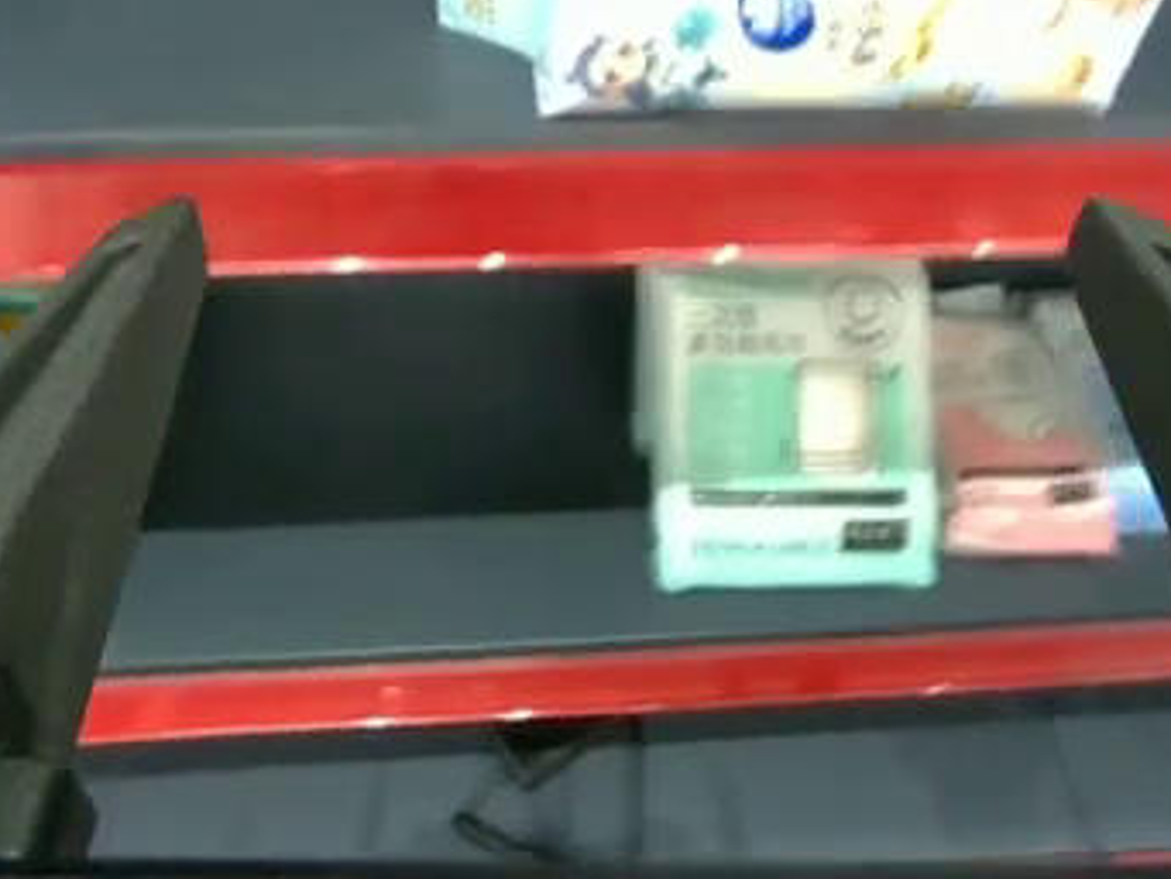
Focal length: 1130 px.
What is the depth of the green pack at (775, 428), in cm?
70.6
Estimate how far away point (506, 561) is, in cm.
69.2
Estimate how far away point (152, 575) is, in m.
0.670
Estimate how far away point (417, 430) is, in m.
0.749
